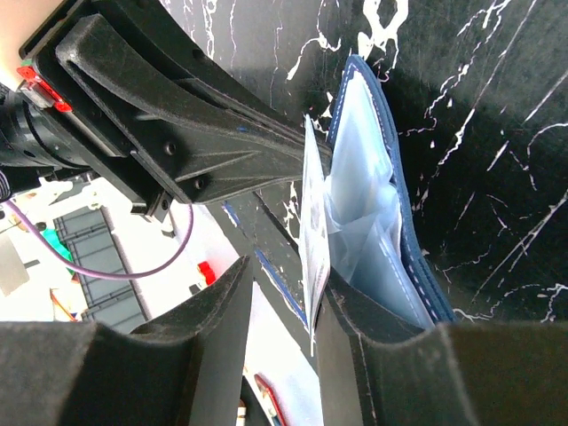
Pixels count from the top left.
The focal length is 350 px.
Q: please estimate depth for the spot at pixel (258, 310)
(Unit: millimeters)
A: From where the picture was taken, the spot at pixel (258, 310) is about 441 mm away.
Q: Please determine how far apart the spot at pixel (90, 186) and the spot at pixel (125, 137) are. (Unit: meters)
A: The straight-line distance between the spot at pixel (90, 186) and the spot at pixel (125, 137) is 1.395 m.
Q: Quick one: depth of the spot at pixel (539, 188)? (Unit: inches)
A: The range from the camera to the spot at pixel (539, 188) is 4.2 in.
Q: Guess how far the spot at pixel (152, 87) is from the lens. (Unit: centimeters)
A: The camera is separated from the spot at pixel (152, 87) by 13.9 cm.
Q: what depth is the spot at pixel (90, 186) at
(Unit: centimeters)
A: The spot at pixel (90, 186) has a depth from the camera of 136.2 cm.
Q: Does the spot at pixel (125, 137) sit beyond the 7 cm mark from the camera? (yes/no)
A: yes
